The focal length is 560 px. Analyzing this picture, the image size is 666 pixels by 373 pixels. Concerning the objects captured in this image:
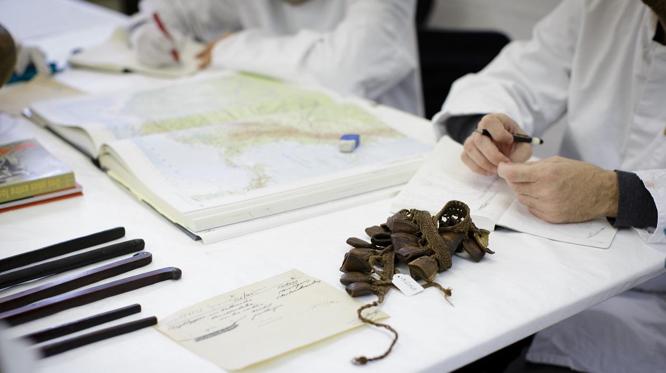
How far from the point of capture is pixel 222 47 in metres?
1.78

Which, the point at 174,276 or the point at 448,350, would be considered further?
the point at 174,276

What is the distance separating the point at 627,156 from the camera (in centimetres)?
120

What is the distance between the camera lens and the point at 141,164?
1.01m

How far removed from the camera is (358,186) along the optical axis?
3.26 feet

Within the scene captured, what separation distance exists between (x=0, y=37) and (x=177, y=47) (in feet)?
2.71

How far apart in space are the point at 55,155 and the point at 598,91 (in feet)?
3.88

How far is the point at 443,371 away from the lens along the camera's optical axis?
61 cm

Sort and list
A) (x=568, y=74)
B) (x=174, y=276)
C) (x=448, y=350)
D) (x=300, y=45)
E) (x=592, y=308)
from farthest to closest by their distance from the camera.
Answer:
(x=300, y=45) → (x=568, y=74) → (x=592, y=308) → (x=174, y=276) → (x=448, y=350)

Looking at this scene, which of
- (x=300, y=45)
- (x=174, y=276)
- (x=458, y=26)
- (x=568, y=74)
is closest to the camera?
(x=174, y=276)

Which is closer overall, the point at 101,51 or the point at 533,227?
the point at 533,227

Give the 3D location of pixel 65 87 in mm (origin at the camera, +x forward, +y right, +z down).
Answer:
(1606, -770, -286)

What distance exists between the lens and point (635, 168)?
1167 mm

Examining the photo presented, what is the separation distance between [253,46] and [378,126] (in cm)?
68

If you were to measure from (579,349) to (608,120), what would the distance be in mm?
499

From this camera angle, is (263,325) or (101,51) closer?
(263,325)

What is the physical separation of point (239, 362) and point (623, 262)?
0.56 m

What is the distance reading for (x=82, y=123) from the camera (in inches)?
48.5

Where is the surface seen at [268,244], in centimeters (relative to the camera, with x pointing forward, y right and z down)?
(84, -10, 9)

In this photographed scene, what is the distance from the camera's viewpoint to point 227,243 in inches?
33.0

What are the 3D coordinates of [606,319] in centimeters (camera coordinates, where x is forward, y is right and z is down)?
(108, 53, 26)

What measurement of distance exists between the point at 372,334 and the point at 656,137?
2.71ft

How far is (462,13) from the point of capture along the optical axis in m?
3.32
